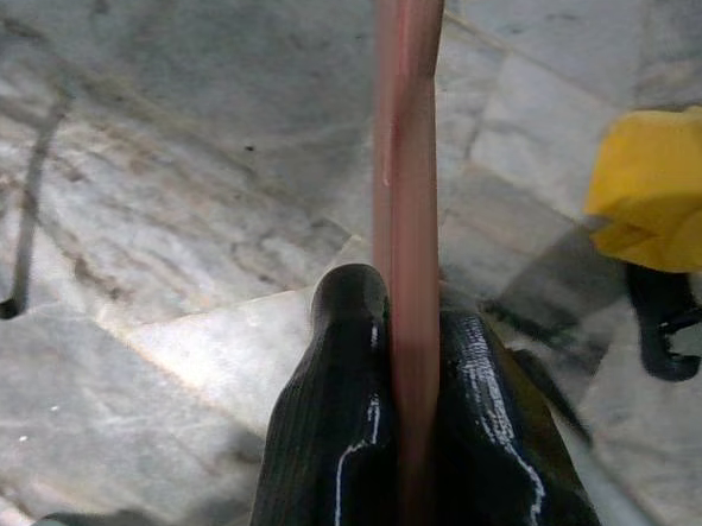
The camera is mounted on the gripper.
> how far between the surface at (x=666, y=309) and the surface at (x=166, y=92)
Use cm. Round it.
75 cm.
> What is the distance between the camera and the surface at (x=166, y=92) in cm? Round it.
69 cm.
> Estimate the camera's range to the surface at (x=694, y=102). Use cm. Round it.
62 cm.
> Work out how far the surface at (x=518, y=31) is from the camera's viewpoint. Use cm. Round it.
64 cm.
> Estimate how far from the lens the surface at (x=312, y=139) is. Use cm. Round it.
66 cm.
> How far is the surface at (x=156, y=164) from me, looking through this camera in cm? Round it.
69 cm.
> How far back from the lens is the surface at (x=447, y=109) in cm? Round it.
65 cm.
